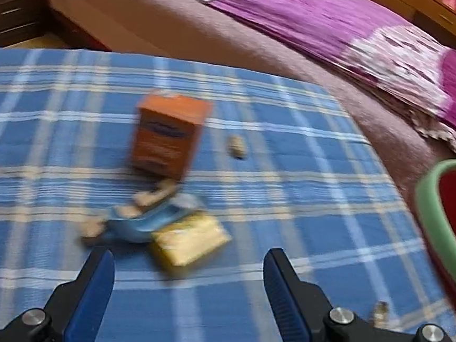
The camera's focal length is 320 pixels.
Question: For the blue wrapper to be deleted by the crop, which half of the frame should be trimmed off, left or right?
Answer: left

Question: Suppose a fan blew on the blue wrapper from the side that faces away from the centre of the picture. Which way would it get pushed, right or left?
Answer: right

